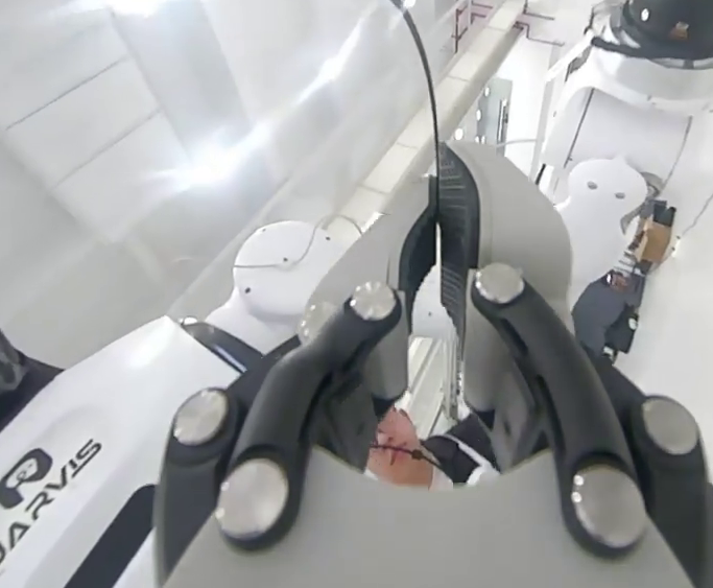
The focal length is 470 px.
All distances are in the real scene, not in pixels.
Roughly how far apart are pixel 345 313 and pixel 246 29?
16.800 ft

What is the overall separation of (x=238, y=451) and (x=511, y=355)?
4.5 cm

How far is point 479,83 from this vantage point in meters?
6.123

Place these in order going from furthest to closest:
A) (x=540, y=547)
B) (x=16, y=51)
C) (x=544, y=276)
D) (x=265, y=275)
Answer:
(x=16, y=51)
(x=265, y=275)
(x=544, y=276)
(x=540, y=547)

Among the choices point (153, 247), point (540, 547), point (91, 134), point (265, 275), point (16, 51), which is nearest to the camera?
point (540, 547)

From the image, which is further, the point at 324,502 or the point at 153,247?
the point at 153,247

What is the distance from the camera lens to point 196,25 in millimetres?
4049

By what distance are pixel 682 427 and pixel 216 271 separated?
18.227ft

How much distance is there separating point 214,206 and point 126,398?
505.6 cm

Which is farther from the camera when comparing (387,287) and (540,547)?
(387,287)

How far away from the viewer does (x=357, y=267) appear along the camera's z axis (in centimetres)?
10.2

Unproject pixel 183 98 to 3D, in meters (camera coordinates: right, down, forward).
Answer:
(-1.611, -1.844, 4.345)

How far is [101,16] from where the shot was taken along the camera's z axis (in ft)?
12.749

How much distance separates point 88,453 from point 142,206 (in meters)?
4.757

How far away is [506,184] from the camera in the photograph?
98 millimetres

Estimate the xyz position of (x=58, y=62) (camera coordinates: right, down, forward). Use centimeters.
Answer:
(-242.0, -193.1, 391.0)

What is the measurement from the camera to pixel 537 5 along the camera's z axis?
5.892m

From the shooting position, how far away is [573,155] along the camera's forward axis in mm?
296

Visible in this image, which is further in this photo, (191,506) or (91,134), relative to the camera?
(91,134)

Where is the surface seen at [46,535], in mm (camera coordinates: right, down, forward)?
(-186, 138, 378)

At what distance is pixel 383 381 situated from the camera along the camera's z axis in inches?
3.76

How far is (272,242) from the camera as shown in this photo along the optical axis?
54.7 cm
